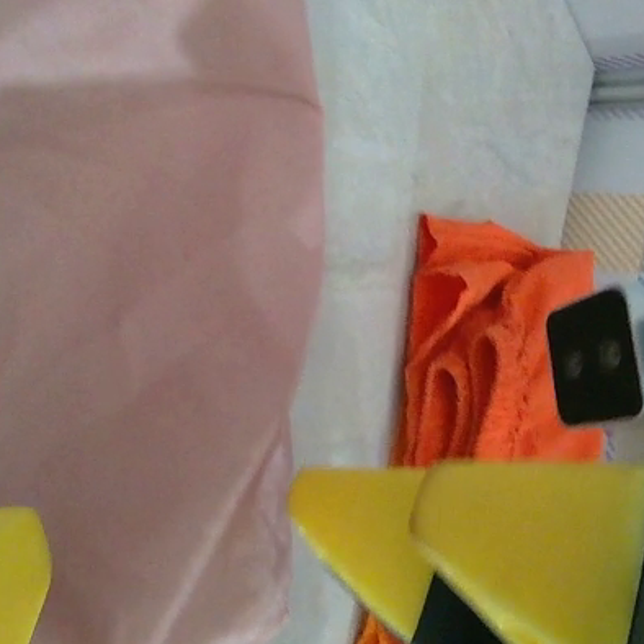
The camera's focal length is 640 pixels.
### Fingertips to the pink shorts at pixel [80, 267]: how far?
141 millimeters.

